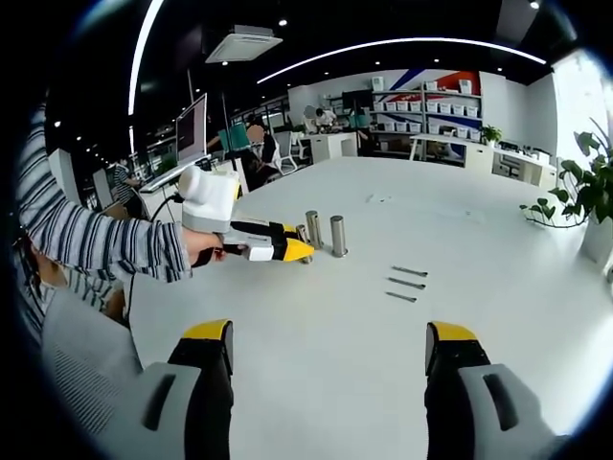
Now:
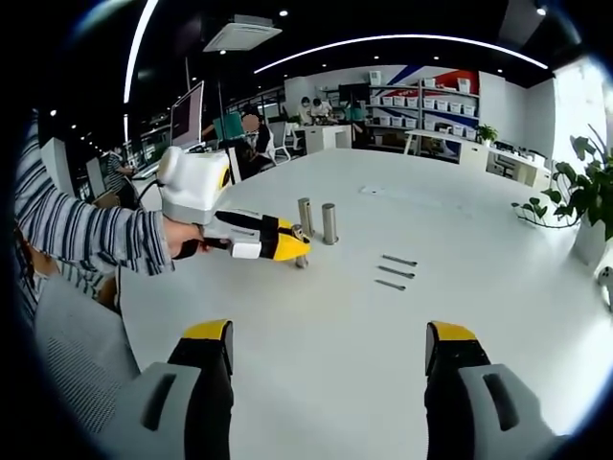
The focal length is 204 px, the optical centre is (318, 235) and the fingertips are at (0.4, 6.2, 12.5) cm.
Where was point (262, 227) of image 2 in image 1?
[272, 233]
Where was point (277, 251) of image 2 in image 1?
[286, 254]
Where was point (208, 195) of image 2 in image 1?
[226, 208]
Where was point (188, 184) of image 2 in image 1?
[208, 199]
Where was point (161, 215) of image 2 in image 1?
[180, 226]
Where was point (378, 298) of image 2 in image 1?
[388, 310]
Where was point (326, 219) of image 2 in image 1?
[334, 232]
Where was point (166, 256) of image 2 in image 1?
[186, 263]
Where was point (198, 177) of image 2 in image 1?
[217, 193]
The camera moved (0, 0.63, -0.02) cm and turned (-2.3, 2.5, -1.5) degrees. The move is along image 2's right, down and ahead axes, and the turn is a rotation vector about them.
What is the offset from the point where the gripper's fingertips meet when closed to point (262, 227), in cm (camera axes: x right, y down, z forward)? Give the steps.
Match in image 1: (272, 233)
Lens distortion: small
Without the rotation = (272, 233) rotated by (2.3, -2.5, 1.5) degrees = (263, 223)
Parallax in y = 223 − 227 = -4 px, too small to triangulate
Estimated depth ≈ 24.5 cm
Right of the camera ≈ -6.9 cm
Down from the camera ≈ -1.0 cm
Offset = (right, down, depth) − fingertips = (-6.9, -1.0, 24.5) − (0.4, 6.2, 12.5) = (-7.3, -7.2, 12.0) cm
Between the fingers? no
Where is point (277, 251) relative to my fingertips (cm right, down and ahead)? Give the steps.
Match in image 1: (286, 254)
Lens distortion: small
Without the rotation = (286, 254) rotated by (2.3, -2.5, 1.5) degrees = (277, 245)
Parallax in y = 245 − 251 = -6 px, too small to triangulate
Estimated depth ≈ 22.1 cm
Right of the camera ≈ -4.6 cm
Down from the camera ≈ 1.8 cm
Offset = (right, down, depth) − fingertips = (-4.6, 1.8, 22.1) − (0.4, 6.2, 12.5) = (-5.0, -4.4, 9.6) cm
Between the fingers? no
